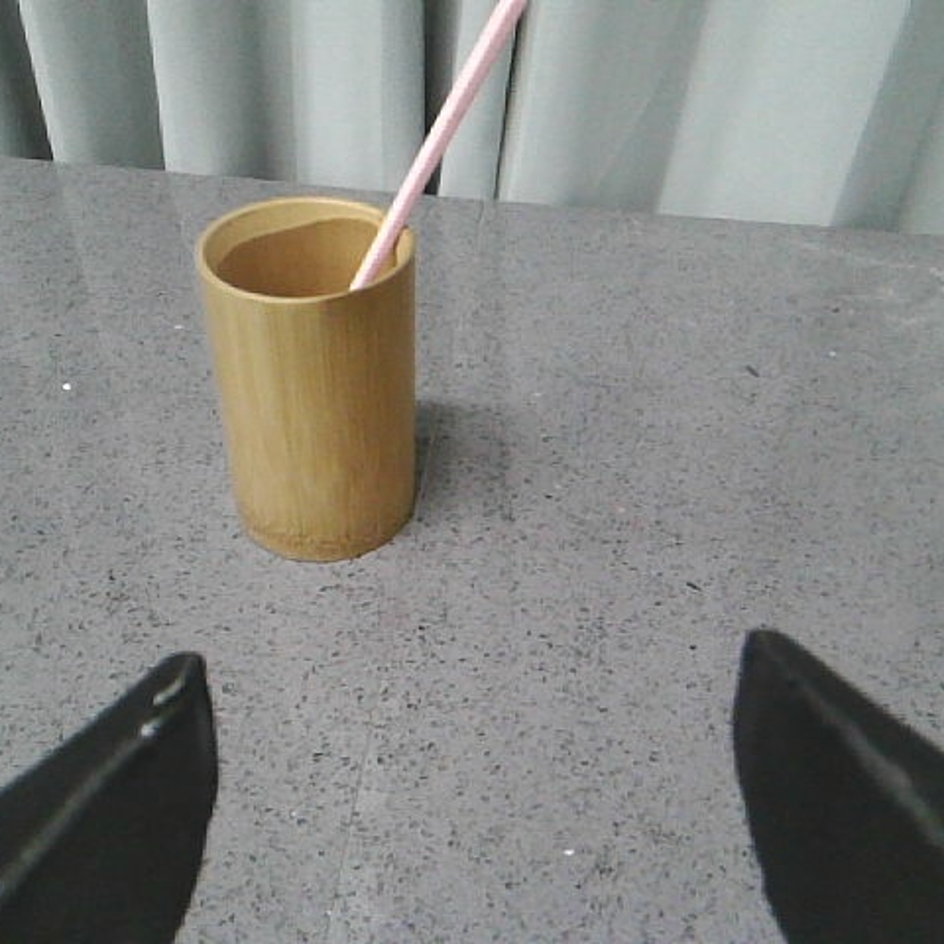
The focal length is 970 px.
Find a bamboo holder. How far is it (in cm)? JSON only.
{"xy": [309, 354], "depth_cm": 33.9}
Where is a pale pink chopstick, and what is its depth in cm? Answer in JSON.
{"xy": [427, 152], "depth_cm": 35.9}
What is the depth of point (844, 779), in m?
0.087
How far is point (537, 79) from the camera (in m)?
0.639
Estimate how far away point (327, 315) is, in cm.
33.2
